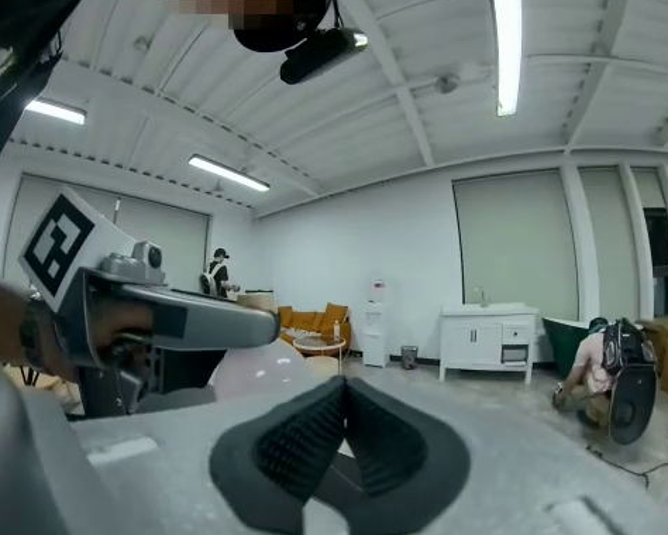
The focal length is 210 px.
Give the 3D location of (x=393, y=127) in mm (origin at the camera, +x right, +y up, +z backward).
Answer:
(748, 1777, -2374)

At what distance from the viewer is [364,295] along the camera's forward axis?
3456 millimetres

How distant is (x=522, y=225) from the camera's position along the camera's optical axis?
235.9 cm

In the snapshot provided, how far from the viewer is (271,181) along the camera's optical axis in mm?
3790

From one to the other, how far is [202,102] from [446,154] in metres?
3.204

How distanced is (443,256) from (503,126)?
197.4 centimetres

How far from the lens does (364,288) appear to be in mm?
3469

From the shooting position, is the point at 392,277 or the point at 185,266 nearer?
the point at 392,277

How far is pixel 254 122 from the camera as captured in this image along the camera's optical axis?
2226 mm

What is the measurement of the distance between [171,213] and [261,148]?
2505mm

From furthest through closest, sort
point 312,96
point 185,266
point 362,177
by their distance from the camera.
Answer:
point 185,266 → point 362,177 → point 312,96

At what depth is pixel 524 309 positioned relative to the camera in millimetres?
1842

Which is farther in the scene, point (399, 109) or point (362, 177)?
point (362, 177)

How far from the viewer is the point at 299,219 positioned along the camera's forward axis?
14.339 ft

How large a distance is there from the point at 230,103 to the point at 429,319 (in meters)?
3.727

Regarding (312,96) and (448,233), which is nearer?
(312,96)

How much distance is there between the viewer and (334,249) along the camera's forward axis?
3849 millimetres

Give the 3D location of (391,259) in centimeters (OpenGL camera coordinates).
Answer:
(90.0, 13.6, -327.9)

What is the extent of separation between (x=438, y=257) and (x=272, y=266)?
3.426 metres

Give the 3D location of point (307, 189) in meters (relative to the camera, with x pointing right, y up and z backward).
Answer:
(-0.467, 1.385, -3.666)

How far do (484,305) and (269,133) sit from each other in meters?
3.589

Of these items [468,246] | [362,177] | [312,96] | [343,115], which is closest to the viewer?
[312,96]

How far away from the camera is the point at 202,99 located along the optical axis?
1.753 metres
